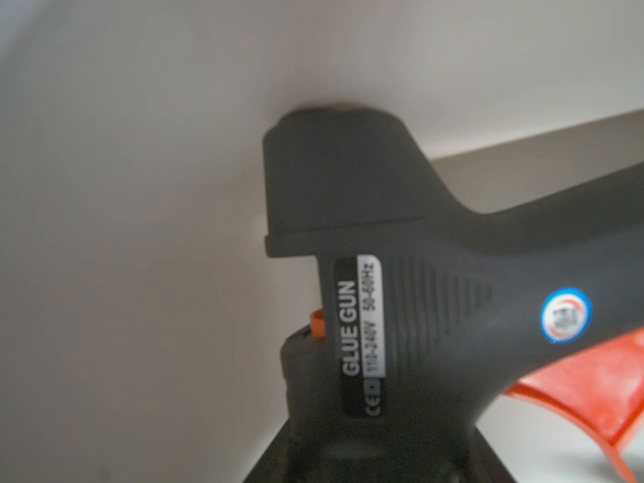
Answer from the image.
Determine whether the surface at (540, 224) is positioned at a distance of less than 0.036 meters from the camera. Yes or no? No.
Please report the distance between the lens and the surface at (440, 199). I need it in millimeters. Close to 59 millimeters.
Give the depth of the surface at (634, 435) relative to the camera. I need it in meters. Roughly 0.072 meters.
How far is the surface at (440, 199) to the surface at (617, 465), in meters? I'd say 0.106 meters.
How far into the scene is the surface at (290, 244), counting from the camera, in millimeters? Looks like 63 millimeters.
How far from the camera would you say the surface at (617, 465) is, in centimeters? Somewhere near 7.3 centimeters.
